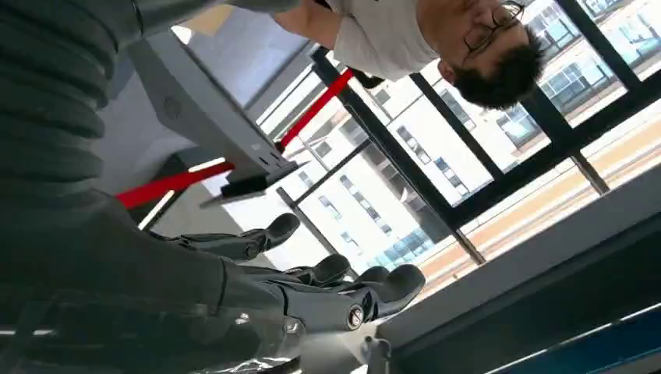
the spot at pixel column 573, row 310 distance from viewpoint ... 300 cm
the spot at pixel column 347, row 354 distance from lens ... 314 cm
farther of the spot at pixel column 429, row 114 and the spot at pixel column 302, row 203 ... the spot at pixel column 302, row 203
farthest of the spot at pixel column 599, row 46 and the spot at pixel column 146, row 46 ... the spot at pixel column 599, row 46
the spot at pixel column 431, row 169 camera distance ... 363 cm
